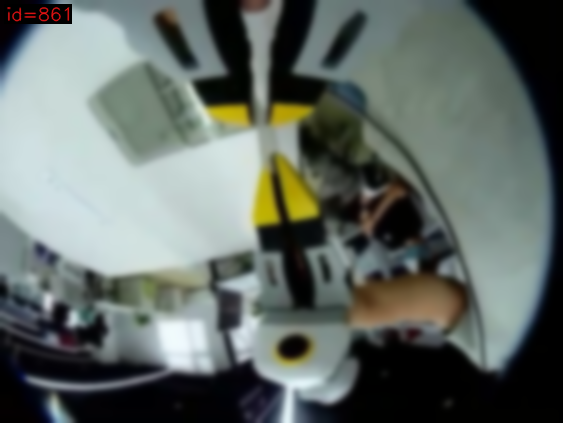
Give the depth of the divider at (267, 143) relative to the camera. 11.7 cm.
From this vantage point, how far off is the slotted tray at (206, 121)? 28.1 cm.
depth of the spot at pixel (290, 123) 32.7 cm.
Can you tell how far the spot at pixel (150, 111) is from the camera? 21.6 cm.
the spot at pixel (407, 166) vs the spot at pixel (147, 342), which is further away The spot at pixel (147, 342).
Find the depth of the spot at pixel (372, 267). 211.5 cm.
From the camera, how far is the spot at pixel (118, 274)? 80.3 cm.
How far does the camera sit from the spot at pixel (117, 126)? 21.0 cm.
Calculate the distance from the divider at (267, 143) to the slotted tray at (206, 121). 22.0 cm.
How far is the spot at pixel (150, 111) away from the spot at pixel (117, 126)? 7.0 cm.
